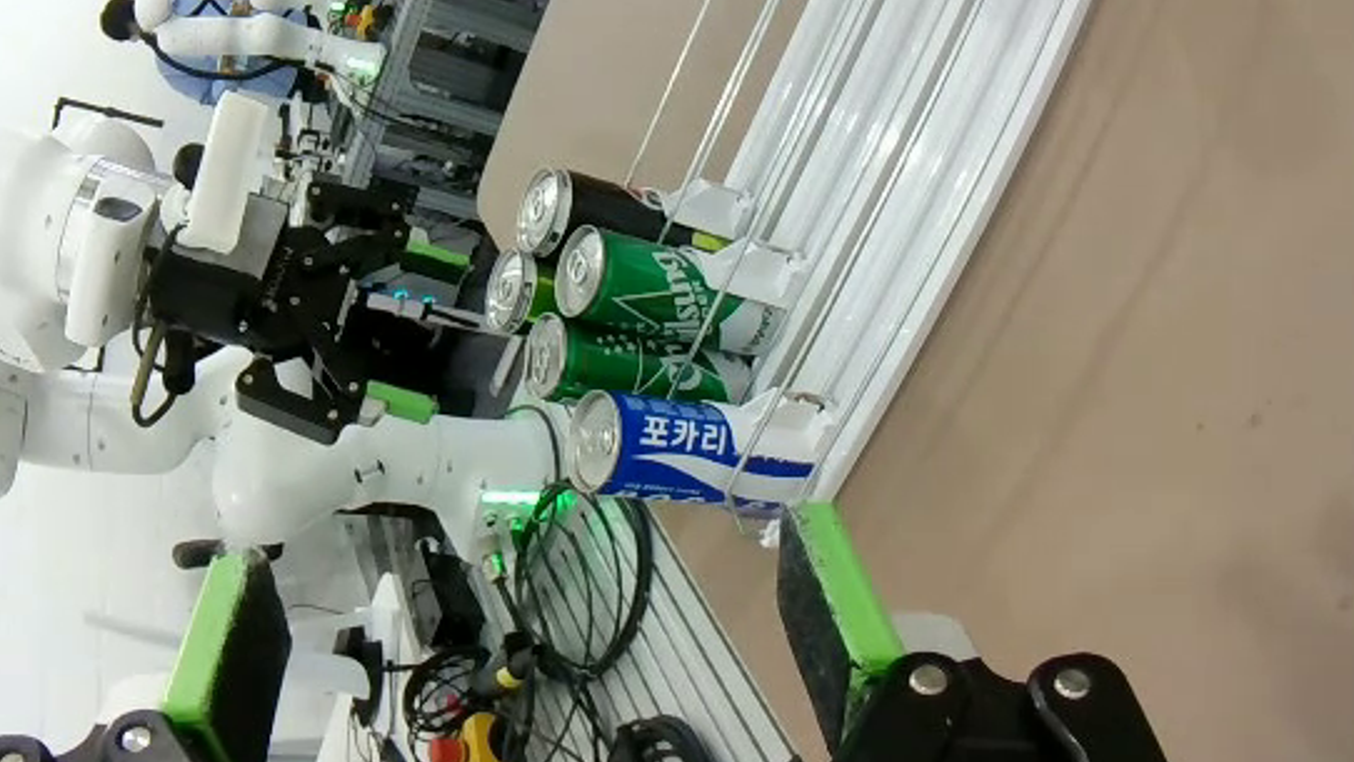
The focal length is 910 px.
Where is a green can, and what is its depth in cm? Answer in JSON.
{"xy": [645, 288], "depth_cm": 49.1}
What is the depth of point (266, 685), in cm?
11.7
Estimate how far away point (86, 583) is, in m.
2.826
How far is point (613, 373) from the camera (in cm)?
50.8
